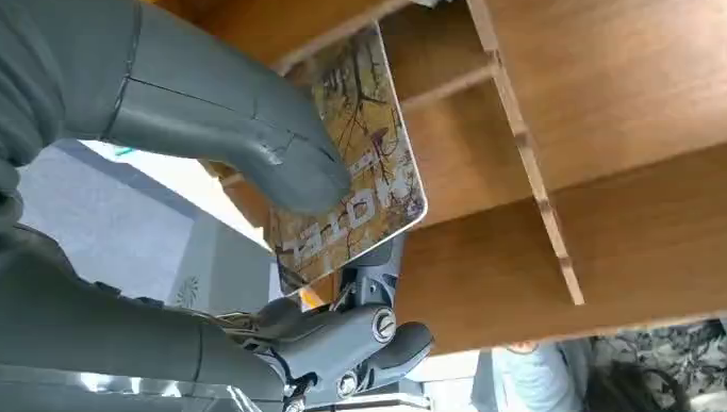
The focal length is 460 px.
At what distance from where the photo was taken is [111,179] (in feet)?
5.137

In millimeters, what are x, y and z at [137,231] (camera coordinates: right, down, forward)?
(-949, 107, 1875)

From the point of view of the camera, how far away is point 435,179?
8.60 inches

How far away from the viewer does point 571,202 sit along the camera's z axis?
22.1 cm

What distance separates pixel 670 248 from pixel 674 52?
0.252 ft

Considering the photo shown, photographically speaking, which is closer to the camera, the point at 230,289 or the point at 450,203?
the point at 450,203

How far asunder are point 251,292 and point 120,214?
2.897 feet

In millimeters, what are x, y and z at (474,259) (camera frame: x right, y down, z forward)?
(54, 27, 230)

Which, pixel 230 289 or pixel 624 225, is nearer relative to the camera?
pixel 624 225

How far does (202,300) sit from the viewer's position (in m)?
1.119

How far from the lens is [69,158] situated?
1.452 metres

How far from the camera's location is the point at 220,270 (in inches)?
45.55

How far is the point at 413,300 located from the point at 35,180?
1741 mm

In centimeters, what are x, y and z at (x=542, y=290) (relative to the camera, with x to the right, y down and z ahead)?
(8.0, 3.8, 20.9)

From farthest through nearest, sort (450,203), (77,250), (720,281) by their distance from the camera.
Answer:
(77,250), (450,203), (720,281)

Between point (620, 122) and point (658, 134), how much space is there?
1.9 centimetres

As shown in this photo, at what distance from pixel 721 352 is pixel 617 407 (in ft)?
0.519

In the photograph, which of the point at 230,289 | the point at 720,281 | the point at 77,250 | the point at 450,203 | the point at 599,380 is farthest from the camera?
the point at 77,250

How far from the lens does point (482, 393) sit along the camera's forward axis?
3.124 metres

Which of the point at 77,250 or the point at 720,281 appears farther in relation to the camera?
the point at 77,250

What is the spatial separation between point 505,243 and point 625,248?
5.0 cm

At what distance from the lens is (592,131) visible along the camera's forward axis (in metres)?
0.198

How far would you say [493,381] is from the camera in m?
3.110
